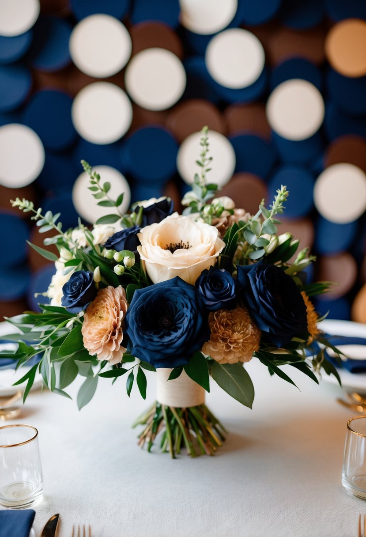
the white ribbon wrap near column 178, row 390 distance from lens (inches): 33
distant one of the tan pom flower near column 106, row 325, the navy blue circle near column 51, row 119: navy blue circle
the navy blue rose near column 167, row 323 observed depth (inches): 29
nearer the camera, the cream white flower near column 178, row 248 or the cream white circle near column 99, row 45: cream white flower
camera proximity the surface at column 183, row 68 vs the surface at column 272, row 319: surface at column 272, row 319
